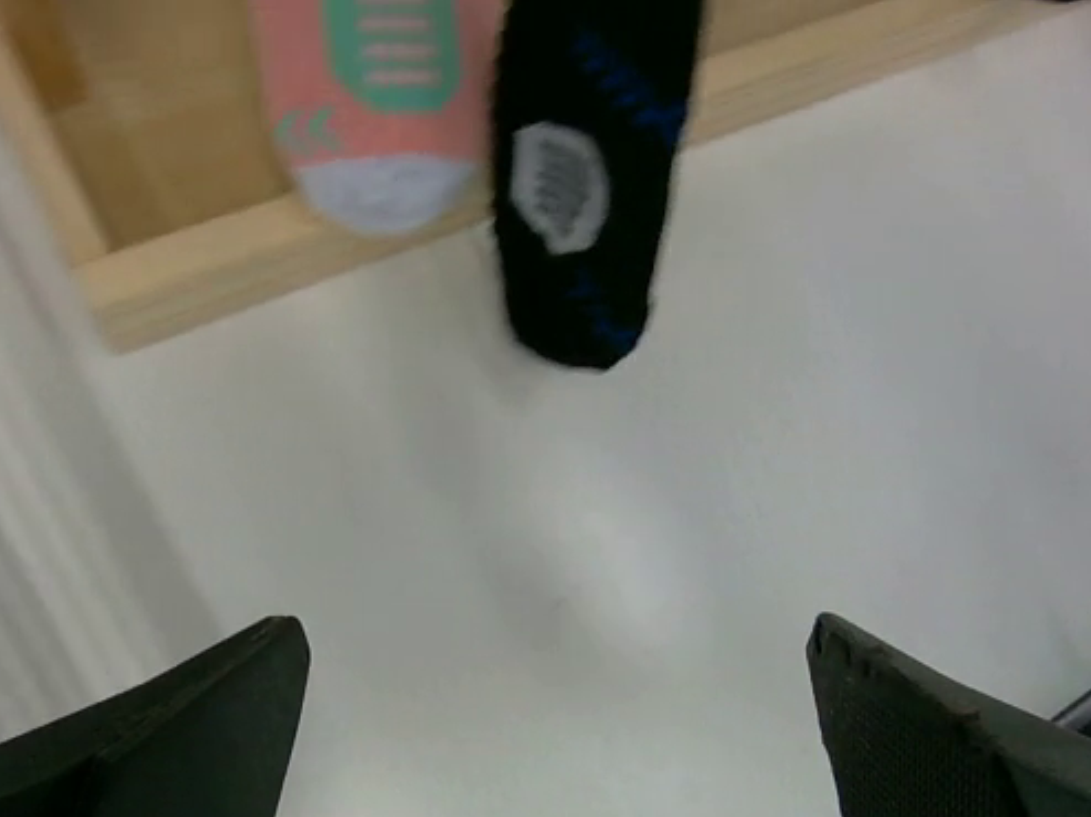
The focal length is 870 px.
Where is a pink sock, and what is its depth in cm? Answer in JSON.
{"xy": [376, 78], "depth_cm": 25.4}
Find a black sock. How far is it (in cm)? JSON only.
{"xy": [597, 67], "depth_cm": 23.7}
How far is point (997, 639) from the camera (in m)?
0.42
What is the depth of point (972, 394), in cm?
43.4
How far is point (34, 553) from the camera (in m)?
0.30
